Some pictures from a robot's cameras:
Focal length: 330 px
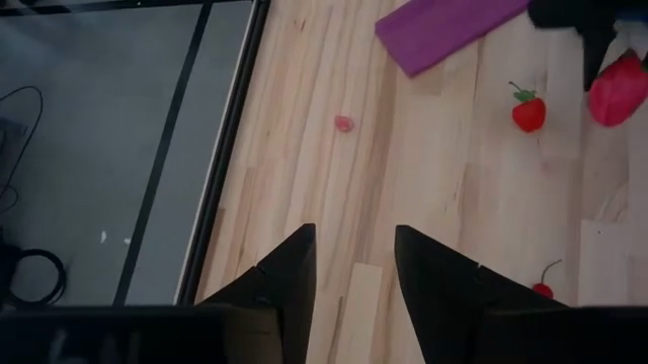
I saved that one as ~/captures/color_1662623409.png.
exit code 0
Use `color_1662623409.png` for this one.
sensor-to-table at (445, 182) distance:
0.46 m
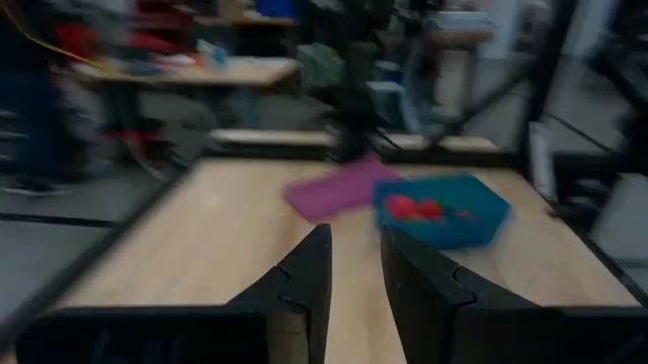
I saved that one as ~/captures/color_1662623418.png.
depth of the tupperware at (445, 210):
0.55 m
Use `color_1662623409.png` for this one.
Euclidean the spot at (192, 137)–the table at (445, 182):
1.52 m
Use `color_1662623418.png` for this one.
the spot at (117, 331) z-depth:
0.04 m
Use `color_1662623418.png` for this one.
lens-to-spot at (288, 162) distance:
0.77 m
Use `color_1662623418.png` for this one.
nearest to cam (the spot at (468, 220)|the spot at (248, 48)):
the spot at (468, 220)
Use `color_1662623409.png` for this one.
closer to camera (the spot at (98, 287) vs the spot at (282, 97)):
the spot at (282, 97)
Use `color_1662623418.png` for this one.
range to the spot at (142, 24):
4.11 m
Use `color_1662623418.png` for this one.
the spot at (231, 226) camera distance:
0.55 m
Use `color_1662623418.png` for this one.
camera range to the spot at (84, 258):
0.45 m
